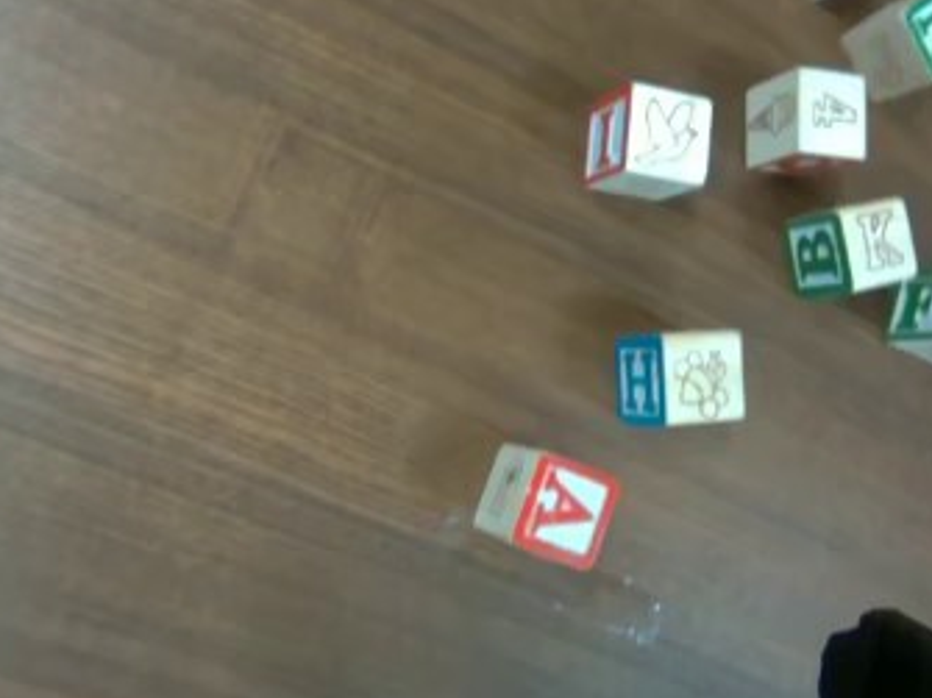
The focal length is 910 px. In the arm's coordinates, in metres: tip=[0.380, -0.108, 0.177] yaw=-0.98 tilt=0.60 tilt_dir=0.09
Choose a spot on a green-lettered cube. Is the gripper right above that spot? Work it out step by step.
Green-lettered cube: at (849, 243)
Going straight down, the gripper lands at: (218, 488)
Offset right in the image: about 0.209 m
Offset up in the image: about 0.082 m
Image right, in the arm's axes = (cos(yaw), sin(yaw)) = (cos(-0.98), sin(-0.98)) = (0.557, -0.830)
Image up, in the arm's axes = (-sin(yaw), cos(yaw)) = (0.830, 0.557)
Move = offset right * image right + offset up * image up = 0.209 * (0.557, -0.830) + 0.082 * (0.830, 0.557) = (0.184, -0.128) m
Goal = tip + move = (0.380, -0.108) + (0.184, -0.128) = (0.564, -0.236) m
Length of the move = sqrt(0.184^2 + (-0.128)^2) = 0.224 m
Lined up (within 0.02 m)? 0.224 >= 0.02, so no
